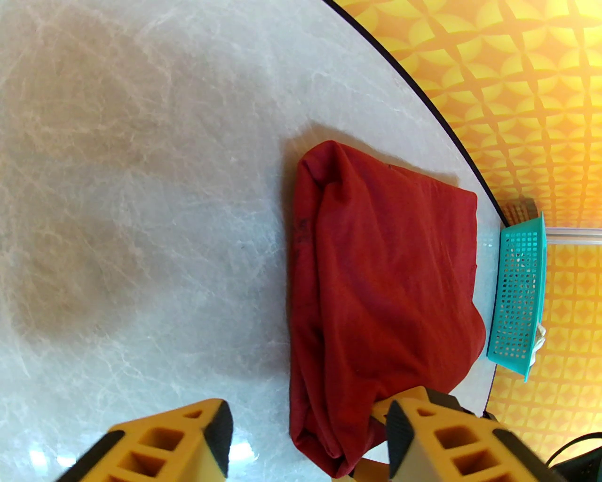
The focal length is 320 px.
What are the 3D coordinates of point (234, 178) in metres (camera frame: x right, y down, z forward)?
(-0.032, -0.035, 0.150)

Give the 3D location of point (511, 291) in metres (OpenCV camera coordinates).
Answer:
(0.425, 0.082, 0.521)

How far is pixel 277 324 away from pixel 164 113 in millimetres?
123

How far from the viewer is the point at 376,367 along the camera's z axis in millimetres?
185

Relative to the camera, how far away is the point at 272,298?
16.8cm

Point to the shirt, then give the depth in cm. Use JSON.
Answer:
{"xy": [385, 283], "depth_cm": 19.9}

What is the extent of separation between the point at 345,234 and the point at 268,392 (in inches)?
3.92

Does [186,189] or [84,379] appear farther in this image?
[186,189]

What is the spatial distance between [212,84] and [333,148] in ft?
0.25

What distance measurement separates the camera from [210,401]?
0.08 m

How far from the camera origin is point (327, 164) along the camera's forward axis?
0.17 m

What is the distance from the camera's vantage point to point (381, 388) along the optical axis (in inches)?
6.94

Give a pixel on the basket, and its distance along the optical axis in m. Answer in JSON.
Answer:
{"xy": [517, 292], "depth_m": 0.508}

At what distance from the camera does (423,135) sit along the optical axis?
29.8cm

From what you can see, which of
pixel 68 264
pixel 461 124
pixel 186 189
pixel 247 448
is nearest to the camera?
pixel 68 264

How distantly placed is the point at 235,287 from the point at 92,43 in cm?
14.3

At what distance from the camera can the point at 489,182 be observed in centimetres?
50.0

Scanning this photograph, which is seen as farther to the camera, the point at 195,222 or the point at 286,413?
the point at 286,413

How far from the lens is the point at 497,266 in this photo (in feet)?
1.85
